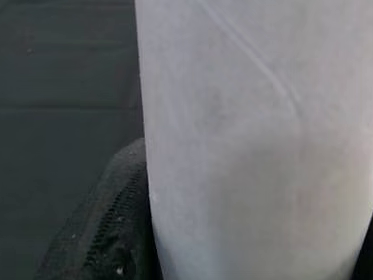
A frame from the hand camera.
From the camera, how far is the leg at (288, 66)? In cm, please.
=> approximately 4.9 cm
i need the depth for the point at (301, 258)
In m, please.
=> approximately 0.059 m
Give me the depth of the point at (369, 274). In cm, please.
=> approximately 6.6 cm
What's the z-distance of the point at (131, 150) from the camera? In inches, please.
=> approximately 3.0 in
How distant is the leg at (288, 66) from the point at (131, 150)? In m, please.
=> approximately 0.038 m
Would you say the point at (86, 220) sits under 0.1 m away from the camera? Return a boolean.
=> true
